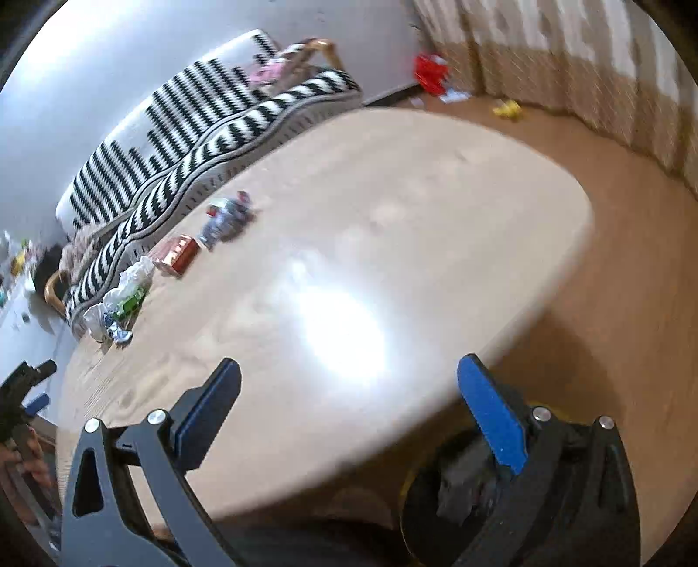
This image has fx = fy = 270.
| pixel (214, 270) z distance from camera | 29.7cm |
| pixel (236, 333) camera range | 21.9cm |
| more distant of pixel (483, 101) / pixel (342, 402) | pixel (483, 101) |
